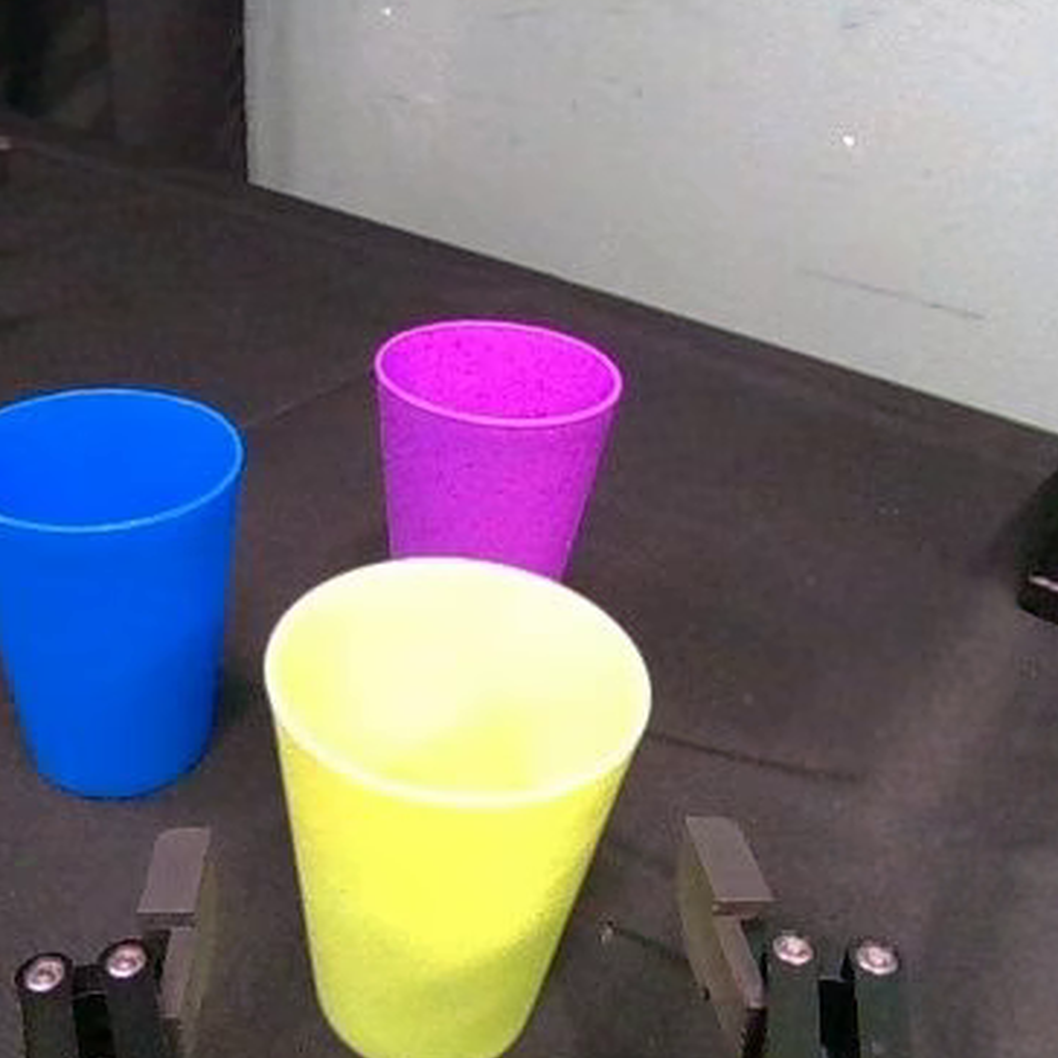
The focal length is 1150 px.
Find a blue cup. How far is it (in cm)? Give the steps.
Position in the image: (88, 495)
Edge pixels: (93, 390), (93, 794)
Span in the image = 794 − 390 = 404 px
True span ≈ 9.5 cm
Distance = focal length × true span / span in the image = 1150 × 9.5 / 404 = 27.0 cm
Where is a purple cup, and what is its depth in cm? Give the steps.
Position in the image: (483, 495)
Edge pixels: (381, 430), (600, 458)
Span in the image = √((600 − 381)² + (458 − 430)²) = 221 px
True span ≈ 5.6 cm
Distance = focal length × true span / span in the image = 1150 × 5.6 / 221 = 29.1 cm
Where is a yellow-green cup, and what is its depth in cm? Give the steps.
Position in the image: (457, 699)
Edge pixels: (437, 560), (515, 1039)
Span in the image = √((515 − 437)² + (1039 − 560)²) = 485 px
True span ≈ 9.2 cm
Distance = focal length × true span / span in the image = 1150 × 9.2 / 485 = 21.8 cm
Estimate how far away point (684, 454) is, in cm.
43.9
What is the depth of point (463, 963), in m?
0.19
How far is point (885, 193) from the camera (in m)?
0.73
